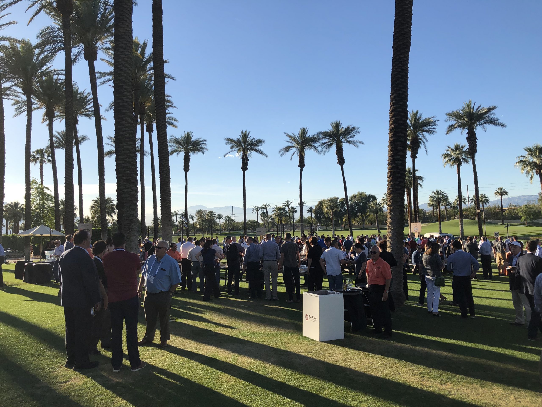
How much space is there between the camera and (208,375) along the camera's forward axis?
16.5 ft

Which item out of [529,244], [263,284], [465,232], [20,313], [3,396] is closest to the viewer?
[3,396]

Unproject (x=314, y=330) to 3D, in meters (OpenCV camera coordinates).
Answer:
(0.86, 2.53, 6.78)

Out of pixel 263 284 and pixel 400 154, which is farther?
pixel 263 284

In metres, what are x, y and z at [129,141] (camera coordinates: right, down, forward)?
(-3.95, -1.73, 9.45)

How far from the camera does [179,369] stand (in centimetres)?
527

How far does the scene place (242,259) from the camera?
55.8 ft

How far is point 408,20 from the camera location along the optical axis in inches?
392

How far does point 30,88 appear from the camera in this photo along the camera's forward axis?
2580cm

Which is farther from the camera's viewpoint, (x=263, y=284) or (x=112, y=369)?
(x=263, y=284)

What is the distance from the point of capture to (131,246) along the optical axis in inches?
358

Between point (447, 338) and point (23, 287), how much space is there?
15.2 m

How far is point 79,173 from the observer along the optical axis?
112 feet

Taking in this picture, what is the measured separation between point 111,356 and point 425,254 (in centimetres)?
767

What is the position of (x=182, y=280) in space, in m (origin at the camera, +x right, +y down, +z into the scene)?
(-3.47, 3.00, 13.31)

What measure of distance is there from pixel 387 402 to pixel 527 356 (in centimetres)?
329

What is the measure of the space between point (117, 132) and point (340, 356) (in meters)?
7.96

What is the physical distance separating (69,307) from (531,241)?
8.50m

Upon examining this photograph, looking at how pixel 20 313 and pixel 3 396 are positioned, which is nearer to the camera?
pixel 3 396

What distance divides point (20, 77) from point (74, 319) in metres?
27.8

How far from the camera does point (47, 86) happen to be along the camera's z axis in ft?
92.0

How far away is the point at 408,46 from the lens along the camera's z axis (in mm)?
10000

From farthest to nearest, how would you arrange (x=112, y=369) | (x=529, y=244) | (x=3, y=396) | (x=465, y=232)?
(x=465, y=232) > (x=529, y=244) > (x=112, y=369) > (x=3, y=396)
